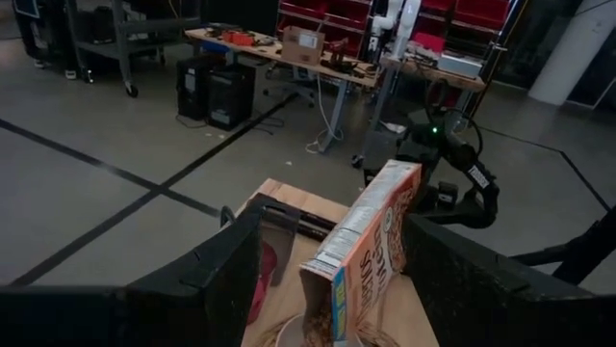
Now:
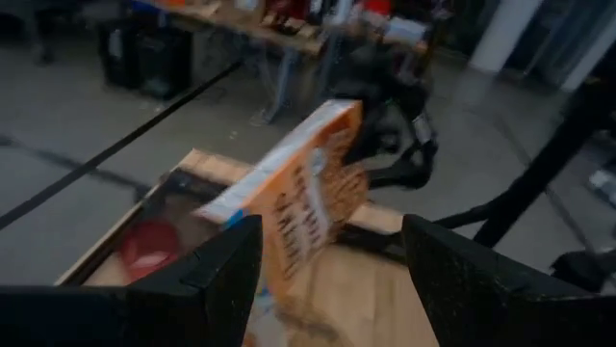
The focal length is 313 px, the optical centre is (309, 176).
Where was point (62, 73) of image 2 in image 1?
[144, 105]
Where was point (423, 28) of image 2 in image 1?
[477, 64]
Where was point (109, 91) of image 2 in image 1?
[181, 120]
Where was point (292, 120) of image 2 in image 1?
[344, 150]
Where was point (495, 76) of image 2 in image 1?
[558, 109]
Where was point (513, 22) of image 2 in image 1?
[579, 53]
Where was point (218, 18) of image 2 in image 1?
[280, 56]
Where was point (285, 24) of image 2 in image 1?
[342, 60]
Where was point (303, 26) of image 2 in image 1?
[359, 63]
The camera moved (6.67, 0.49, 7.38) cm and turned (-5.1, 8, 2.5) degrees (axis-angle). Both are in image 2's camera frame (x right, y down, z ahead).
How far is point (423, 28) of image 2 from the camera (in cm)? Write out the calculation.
Same point in image 1: (477, 64)
Lens distortion: small
With the camera's turn undone = (477, 64) rotated by (5.1, -8, -2.5) degrees = (424, 33)
Parallax in y = 33 − 28 = 5 px, too small to triangulate
Depth by eye ≈ 236.0 cm
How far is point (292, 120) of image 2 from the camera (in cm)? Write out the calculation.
Same point in image 1: (344, 150)
Lens distortion: small
With the camera's turn undone = (344, 150) rotated by (5.1, -8, -2.5) degrees = (298, 121)
Parallax in x = 298 − 292 = 6 px, too small to triangulate
Depth by eye ≈ 321.5 cm
